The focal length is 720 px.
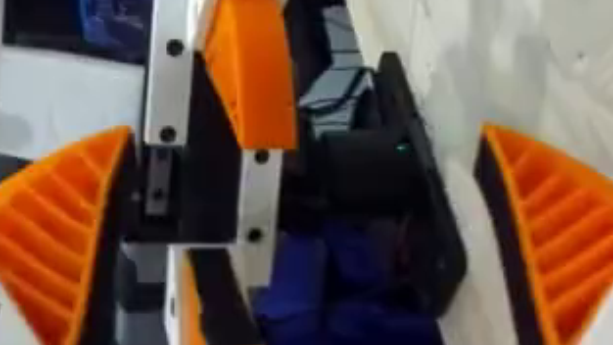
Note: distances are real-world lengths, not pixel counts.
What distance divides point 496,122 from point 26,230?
0.299 meters

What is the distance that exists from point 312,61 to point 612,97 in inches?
24.31

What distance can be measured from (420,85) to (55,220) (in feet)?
1.268

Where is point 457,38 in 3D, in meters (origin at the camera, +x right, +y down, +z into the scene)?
(0.091, -0.082, 0.433)

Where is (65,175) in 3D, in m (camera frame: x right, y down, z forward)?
(-0.051, 0.001, 0.150)

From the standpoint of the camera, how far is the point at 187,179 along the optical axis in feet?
1.063

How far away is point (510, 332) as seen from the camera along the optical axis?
38.3 cm

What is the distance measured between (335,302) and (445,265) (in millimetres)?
1295

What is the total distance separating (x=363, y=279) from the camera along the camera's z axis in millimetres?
1698

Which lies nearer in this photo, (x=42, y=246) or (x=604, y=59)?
(x=42, y=246)

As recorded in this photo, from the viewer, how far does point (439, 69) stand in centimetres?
46.4

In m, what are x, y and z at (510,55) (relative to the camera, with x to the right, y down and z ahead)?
(0.105, -0.060, 0.370)

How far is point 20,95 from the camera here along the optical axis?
362mm

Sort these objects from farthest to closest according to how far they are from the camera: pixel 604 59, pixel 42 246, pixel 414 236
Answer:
pixel 414 236 → pixel 604 59 → pixel 42 246

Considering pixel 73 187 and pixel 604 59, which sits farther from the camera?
pixel 604 59

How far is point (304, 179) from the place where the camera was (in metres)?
0.468

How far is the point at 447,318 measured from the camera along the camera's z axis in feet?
1.525

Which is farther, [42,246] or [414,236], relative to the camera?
[414,236]

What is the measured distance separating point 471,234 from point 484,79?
0.092m

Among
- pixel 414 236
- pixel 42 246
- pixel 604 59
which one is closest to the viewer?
pixel 42 246

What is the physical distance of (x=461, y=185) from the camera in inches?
17.19

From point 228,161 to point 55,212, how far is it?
0.186 meters

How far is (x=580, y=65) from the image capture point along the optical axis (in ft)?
1.005
